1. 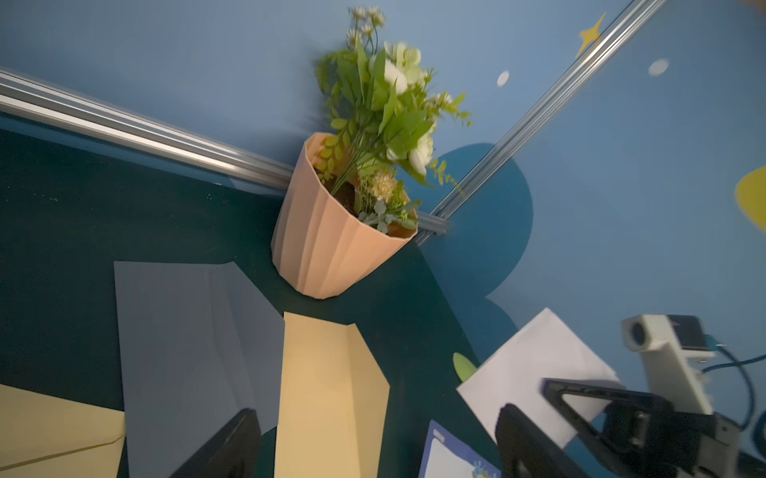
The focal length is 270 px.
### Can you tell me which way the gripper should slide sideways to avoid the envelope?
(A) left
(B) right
B

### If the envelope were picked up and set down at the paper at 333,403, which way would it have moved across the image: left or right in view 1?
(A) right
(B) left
A

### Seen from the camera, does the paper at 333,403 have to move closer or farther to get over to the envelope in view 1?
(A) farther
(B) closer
B

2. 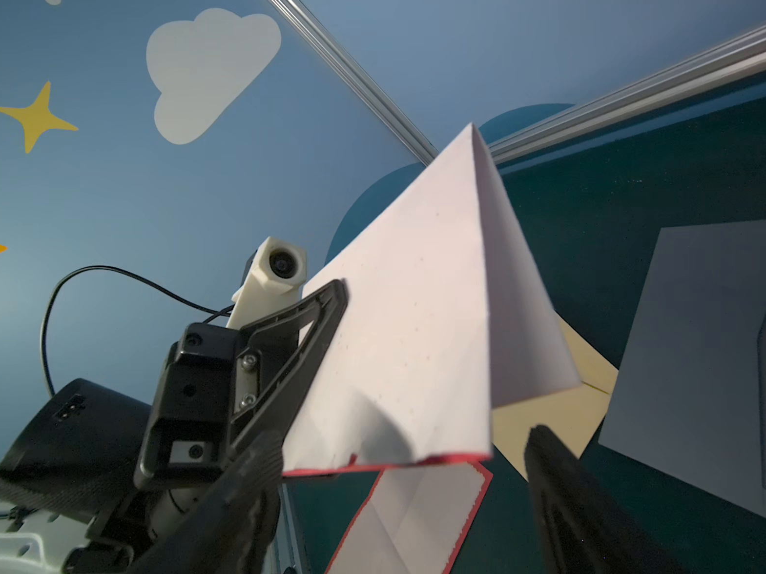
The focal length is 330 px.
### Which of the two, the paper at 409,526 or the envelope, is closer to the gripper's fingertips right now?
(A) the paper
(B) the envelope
B

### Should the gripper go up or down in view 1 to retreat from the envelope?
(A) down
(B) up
B

